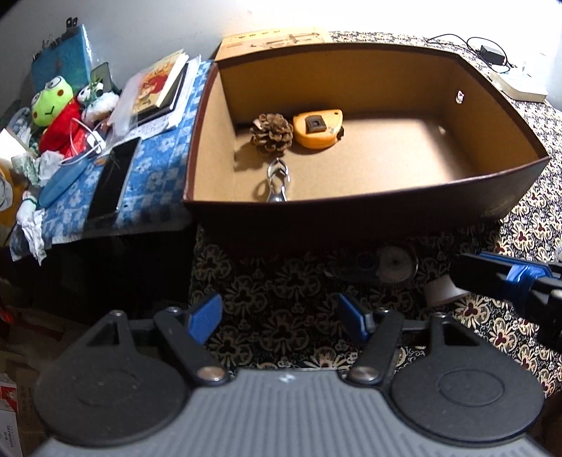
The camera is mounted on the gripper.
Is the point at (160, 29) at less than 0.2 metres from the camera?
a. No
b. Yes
a.
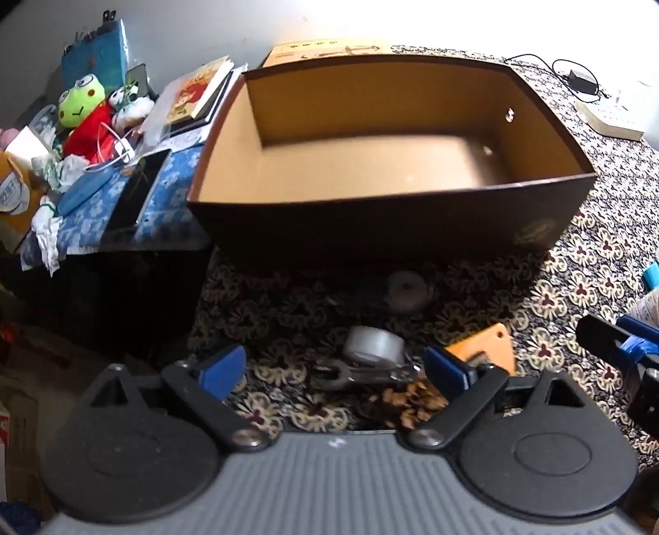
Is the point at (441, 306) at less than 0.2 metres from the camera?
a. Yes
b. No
b.
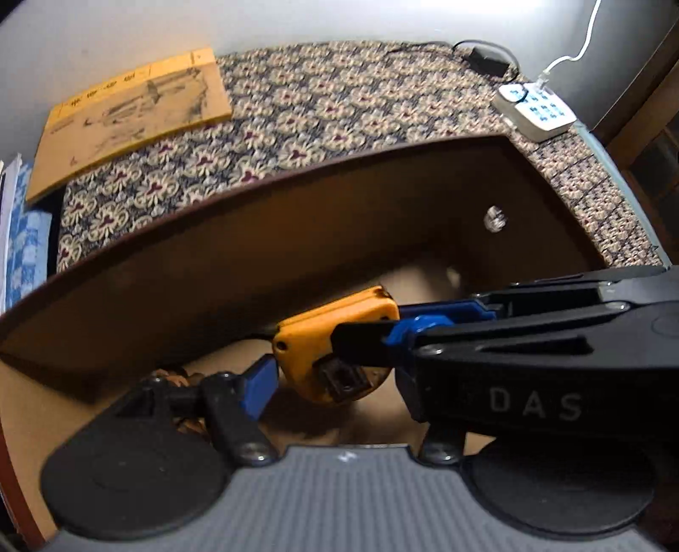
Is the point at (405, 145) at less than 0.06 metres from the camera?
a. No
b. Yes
a.
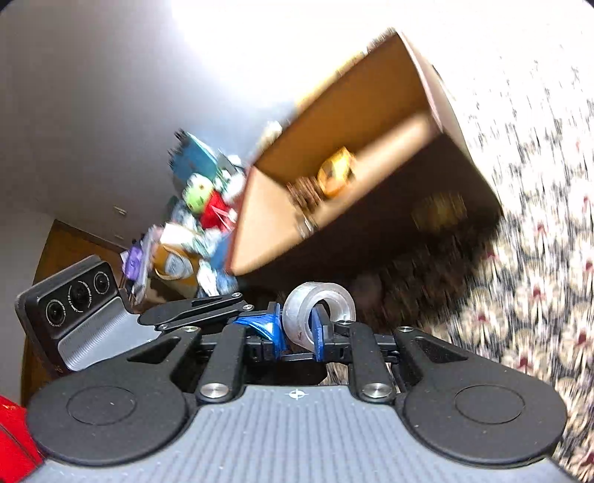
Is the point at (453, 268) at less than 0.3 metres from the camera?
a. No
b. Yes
b.
